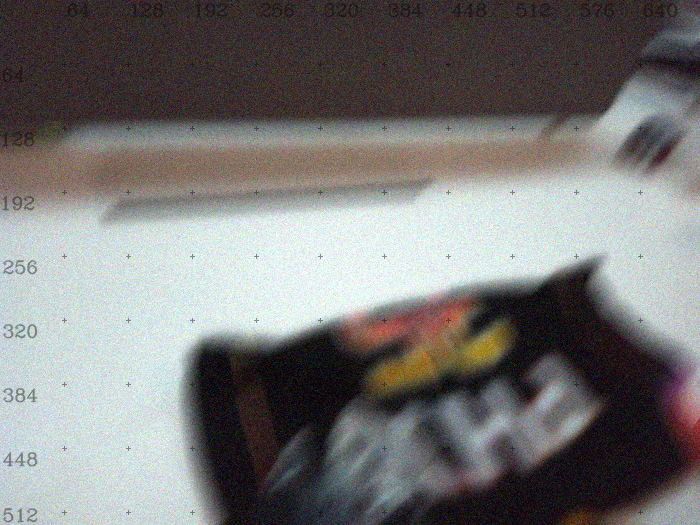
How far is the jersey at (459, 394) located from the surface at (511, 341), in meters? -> approximately 0.086 m
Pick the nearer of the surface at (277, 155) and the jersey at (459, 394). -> the jersey at (459, 394)
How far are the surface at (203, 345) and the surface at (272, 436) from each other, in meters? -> approximately 0.083 m
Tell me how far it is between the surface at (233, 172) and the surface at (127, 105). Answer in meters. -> approximately 0.131 m
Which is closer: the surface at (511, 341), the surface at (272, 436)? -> the surface at (272, 436)
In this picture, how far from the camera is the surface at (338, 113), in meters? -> approximately 0.657 m
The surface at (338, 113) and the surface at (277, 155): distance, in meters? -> approximately 0.101 m
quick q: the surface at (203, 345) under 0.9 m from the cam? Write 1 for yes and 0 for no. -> 1
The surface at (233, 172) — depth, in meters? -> approximately 0.591 m
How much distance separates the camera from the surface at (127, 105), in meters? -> approximately 0.551 m
